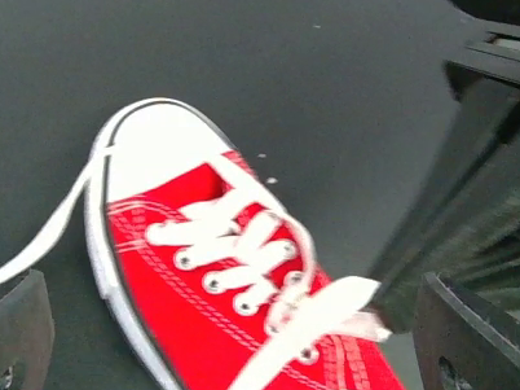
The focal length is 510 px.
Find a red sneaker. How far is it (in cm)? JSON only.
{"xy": [300, 334], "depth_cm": 15.5}
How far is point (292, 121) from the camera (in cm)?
33.2
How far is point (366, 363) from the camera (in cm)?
19.7
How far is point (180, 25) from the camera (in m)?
0.353
